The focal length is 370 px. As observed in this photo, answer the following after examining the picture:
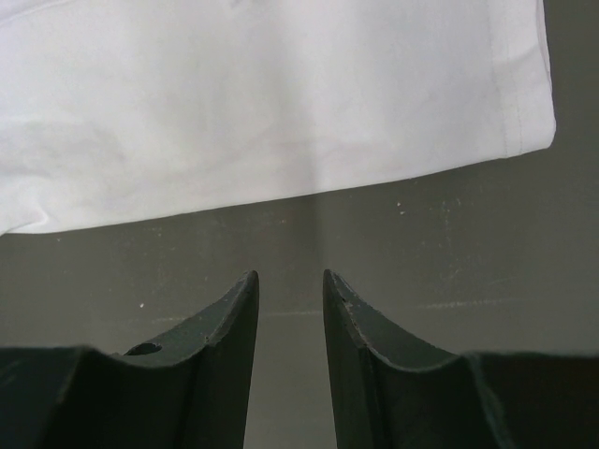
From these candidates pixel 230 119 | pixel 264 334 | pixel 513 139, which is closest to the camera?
pixel 513 139

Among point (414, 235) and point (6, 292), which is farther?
point (6, 292)

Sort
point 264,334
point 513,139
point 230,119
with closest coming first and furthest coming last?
point 513,139
point 230,119
point 264,334

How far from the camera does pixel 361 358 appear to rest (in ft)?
0.222

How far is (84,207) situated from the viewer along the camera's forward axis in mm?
220

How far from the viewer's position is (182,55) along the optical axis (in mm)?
195

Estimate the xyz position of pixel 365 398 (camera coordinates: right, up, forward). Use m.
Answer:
(0.011, -0.029, 0.061)

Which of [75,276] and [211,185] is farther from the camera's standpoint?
[75,276]

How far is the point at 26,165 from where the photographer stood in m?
0.219

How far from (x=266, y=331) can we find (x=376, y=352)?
165 millimetres

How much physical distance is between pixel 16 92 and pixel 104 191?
0.244 ft

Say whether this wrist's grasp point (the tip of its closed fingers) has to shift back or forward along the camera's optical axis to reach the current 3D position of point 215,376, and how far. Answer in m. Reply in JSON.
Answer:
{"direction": "back", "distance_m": 0.082}

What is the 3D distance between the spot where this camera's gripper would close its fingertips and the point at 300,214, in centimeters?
6.5

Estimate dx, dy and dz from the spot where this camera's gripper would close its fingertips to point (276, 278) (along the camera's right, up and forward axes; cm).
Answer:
(-1.0, -1.0, 6.9)

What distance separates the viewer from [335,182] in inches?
7.89

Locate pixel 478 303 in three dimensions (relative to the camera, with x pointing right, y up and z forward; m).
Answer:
(0.102, -0.043, 0.208)

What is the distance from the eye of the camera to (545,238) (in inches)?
7.71

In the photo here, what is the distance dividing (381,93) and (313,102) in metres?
0.035

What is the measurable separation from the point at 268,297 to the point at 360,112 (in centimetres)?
11.8

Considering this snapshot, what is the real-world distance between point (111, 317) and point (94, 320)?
0.013 m

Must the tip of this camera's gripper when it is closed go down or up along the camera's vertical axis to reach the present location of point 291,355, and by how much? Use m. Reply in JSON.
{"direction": "down", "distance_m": 0.060}

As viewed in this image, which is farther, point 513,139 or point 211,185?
point 211,185

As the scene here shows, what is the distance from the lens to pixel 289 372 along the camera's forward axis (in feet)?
0.759

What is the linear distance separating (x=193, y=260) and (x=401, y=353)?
173 mm

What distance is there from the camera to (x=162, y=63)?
19.7 cm

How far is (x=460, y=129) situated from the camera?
18.5 cm

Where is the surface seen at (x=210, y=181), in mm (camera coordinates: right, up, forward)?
(-51, 26, 208)
